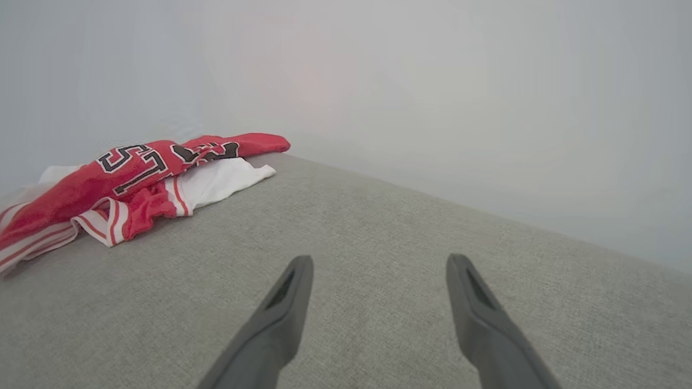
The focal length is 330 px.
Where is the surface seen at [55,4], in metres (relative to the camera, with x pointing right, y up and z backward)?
(-0.591, 0.388, -0.704)

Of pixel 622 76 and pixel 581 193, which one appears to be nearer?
pixel 622 76

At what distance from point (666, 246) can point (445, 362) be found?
36.7cm

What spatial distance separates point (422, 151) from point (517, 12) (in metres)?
0.221

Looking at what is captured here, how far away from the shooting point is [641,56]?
30.6cm

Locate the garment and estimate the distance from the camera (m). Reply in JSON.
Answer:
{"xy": [128, 178], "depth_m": 0.384}

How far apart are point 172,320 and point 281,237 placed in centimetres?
11.1

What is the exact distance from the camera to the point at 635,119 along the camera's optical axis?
331 mm

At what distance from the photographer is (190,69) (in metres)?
0.836

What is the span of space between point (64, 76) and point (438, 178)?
0.822 m

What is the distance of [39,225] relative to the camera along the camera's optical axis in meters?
0.338

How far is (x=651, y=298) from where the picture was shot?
0.227m

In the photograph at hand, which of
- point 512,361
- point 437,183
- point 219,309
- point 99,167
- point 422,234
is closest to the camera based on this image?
point 512,361

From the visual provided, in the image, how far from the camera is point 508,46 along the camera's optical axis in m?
0.379

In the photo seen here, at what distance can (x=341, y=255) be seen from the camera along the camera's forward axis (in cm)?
29.2

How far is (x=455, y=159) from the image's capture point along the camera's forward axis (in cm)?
48.7

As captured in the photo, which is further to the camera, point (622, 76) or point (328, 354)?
point (622, 76)

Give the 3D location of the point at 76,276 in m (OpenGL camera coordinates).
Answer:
(-0.248, -0.076, -0.315)
